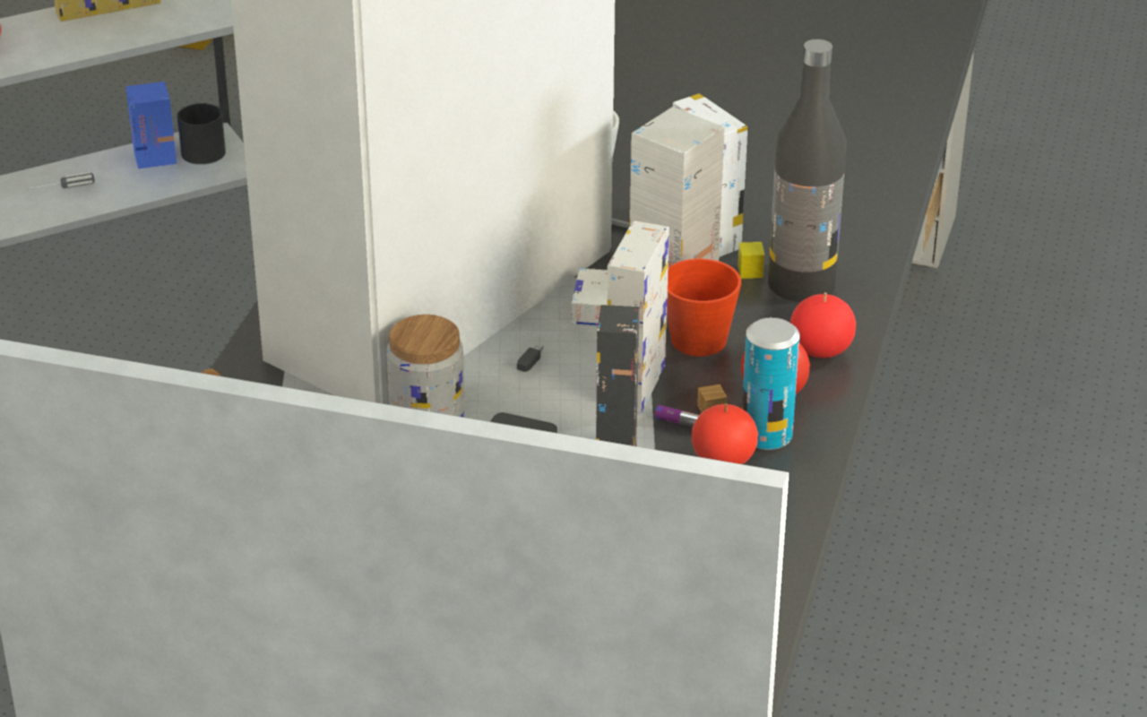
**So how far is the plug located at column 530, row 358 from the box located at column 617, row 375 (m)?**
0.24

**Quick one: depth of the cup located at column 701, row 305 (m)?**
2.52

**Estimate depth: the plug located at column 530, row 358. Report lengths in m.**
2.55

